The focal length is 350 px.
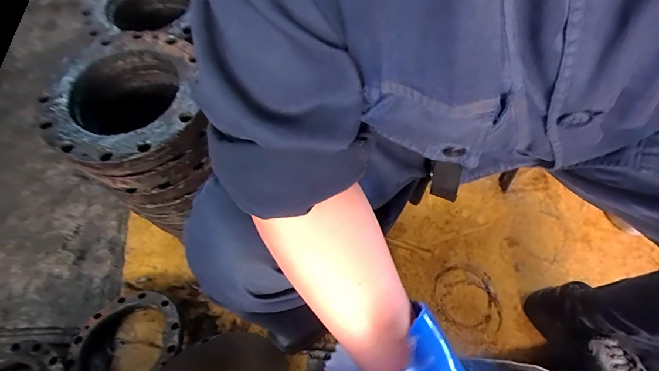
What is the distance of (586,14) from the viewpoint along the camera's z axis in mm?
193

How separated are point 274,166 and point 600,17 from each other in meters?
0.199

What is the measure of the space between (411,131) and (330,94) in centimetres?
5.7

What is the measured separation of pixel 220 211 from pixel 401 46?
182mm

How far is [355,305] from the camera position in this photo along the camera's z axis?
220 mm

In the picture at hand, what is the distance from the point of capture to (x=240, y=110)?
0.194 m

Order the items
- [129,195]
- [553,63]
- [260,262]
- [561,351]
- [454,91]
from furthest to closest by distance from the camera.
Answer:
[561,351]
[129,195]
[260,262]
[553,63]
[454,91]

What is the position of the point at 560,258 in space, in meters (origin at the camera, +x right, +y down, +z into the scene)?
(0.479, 0.152, 0.735)

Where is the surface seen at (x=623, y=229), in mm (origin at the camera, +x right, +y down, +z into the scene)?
(640, 95, 770)

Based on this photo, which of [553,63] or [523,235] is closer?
[553,63]

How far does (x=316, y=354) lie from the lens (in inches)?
26.05

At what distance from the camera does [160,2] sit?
0.616 metres

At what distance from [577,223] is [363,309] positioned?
74.8 cm

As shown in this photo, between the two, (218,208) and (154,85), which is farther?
(154,85)

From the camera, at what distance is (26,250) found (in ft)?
2.767

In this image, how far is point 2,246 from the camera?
84.9 cm

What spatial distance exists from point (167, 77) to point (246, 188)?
382mm

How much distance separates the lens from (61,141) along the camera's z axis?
419 mm

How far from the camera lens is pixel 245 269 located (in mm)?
263

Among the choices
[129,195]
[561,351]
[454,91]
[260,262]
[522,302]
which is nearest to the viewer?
[454,91]

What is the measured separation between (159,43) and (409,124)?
0.407m

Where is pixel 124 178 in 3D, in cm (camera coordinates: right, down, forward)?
(-25.2, -0.9, 43.4)

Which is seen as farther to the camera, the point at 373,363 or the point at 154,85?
the point at 154,85
